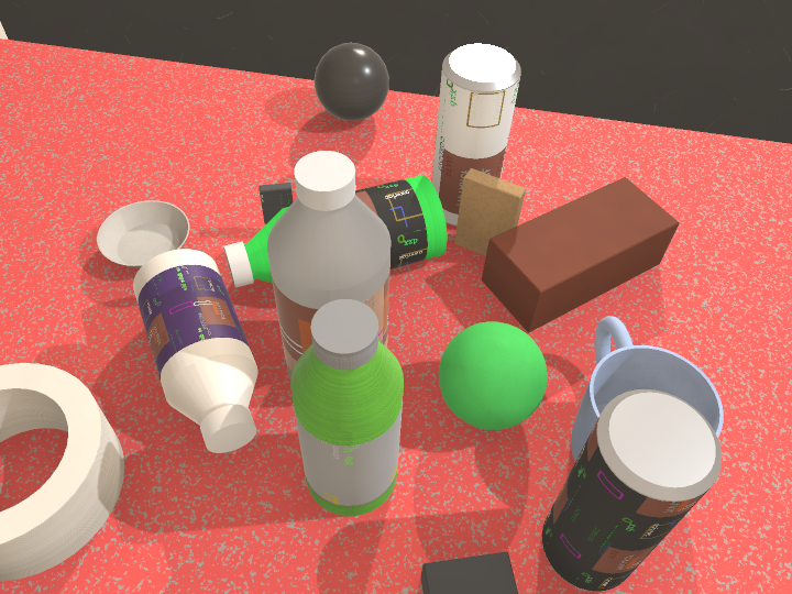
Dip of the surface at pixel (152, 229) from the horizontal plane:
0°
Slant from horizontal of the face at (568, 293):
90°
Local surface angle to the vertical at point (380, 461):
0°
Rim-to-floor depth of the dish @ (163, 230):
1.4 centimeters
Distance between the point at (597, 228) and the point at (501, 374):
15.8 centimeters
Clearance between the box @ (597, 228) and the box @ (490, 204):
0.4 centimeters
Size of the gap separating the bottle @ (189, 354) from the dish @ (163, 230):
3.1 centimeters
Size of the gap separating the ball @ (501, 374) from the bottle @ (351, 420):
3.8 centimeters
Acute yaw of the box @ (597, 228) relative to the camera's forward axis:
56°
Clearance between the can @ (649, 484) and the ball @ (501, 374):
4.7 centimeters
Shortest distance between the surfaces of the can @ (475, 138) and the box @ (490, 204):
0.5 centimeters
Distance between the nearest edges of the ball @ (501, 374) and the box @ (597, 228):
3.3 centimeters
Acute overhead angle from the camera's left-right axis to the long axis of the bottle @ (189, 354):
65°
